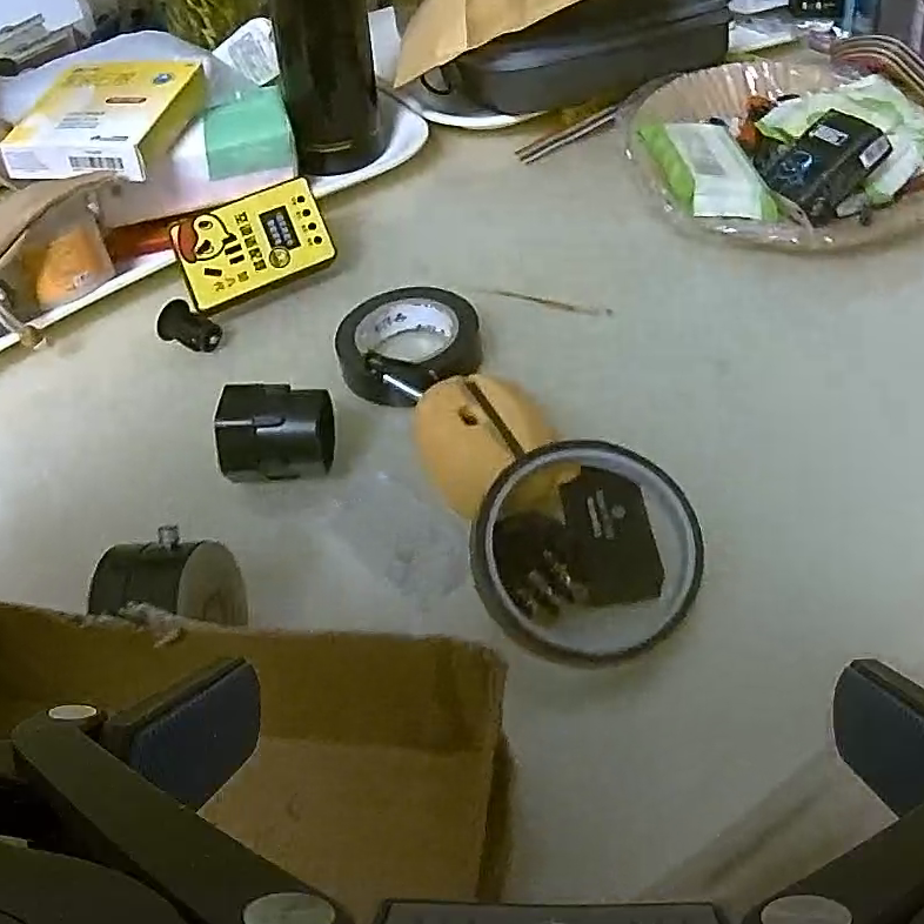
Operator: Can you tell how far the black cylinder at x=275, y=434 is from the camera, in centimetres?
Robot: 36.3 cm
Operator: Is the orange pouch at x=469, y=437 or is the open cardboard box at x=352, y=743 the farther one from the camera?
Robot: the orange pouch
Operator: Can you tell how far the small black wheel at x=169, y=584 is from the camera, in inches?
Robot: 11.0 in
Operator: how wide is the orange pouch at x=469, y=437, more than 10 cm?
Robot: no
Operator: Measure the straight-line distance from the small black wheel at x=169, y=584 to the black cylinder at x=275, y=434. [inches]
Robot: 4.0 in
